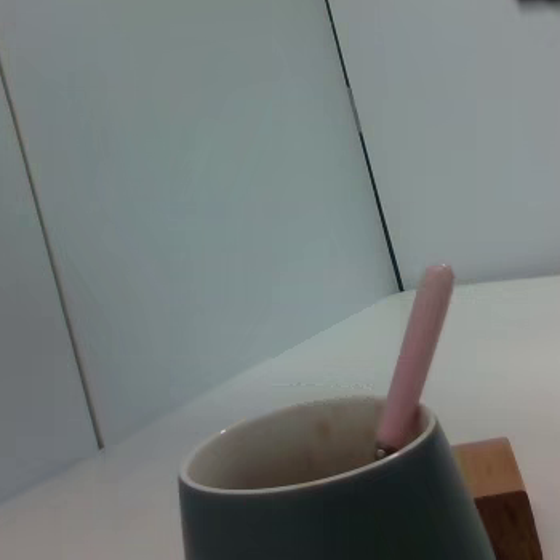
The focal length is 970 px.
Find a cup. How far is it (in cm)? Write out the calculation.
Location: (256, 492)
Edges: (180, 478), (461, 478)
Size in the image = 461 - 180 = 281 px
Real size: about 8.1 cm
Distance from the camera = focal length * real size / size in the image = 970 * 8.1 / 281 = 28.0 cm
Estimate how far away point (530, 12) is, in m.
0.864
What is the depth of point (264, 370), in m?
0.813
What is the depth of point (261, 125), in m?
0.901
